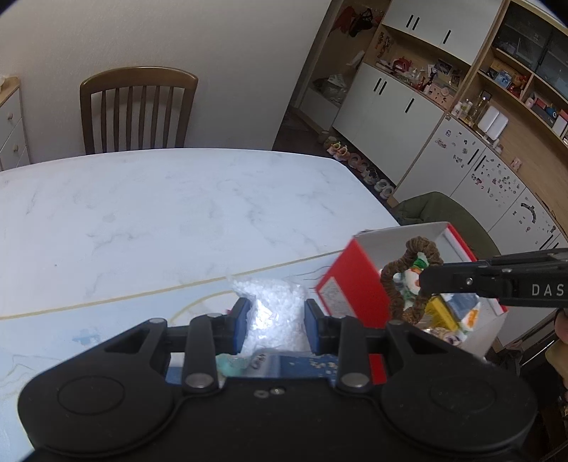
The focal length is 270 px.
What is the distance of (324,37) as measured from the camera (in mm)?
2290

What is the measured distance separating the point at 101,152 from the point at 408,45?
2719 mm

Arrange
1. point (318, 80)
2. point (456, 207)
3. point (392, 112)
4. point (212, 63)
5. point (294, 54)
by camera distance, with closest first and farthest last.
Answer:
point (456, 207) → point (212, 63) → point (294, 54) → point (392, 112) → point (318, 80)

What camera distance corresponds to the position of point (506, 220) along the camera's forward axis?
133.3cm

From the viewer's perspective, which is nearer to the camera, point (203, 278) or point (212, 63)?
point (203, 278)

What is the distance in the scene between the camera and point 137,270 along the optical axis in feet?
0.970

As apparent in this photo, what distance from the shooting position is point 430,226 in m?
0.398

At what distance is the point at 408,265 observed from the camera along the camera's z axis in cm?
18.7

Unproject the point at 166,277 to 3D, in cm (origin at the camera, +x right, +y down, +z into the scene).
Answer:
(-13.9, 4.4, 30.5)

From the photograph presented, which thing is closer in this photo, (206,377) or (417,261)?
(206,377)

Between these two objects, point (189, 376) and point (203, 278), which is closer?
point (189, 376)

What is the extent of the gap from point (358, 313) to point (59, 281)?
0.373 m

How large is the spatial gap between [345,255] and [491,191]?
1835 millimetres

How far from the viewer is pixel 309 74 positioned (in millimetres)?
2652

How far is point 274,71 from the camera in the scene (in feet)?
3.548

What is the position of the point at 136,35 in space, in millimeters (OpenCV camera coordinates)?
(-533, -775, 650)

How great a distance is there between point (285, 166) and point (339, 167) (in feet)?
0.567

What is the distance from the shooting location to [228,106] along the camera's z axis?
3.708 ft

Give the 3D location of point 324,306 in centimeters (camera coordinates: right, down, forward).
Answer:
(6.3, 8.8, 35.4)

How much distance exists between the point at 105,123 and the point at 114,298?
0.877 meters

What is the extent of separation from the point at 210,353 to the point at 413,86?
249.4cm

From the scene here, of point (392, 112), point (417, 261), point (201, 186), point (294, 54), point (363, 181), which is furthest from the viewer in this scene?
point (363, 181)

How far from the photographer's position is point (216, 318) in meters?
0.112
